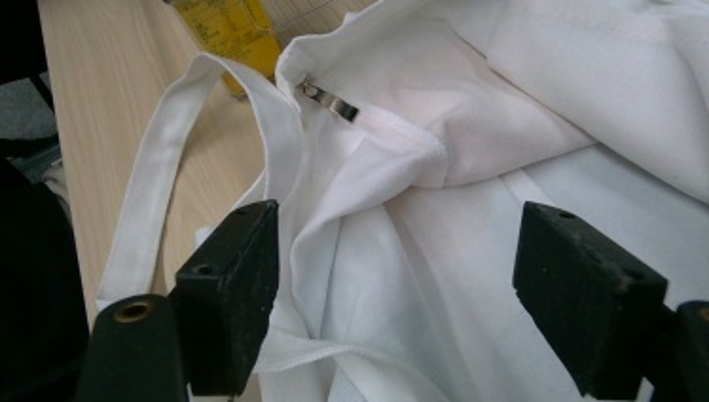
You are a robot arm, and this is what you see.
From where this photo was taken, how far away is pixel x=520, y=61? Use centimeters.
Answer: 20.5
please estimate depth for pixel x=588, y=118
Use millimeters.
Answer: 191
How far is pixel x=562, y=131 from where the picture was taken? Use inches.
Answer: 7.9
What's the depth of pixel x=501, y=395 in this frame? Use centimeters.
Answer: 16.2
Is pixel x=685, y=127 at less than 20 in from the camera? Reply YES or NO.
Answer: YES
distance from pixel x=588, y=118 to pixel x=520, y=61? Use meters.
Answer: 0.044
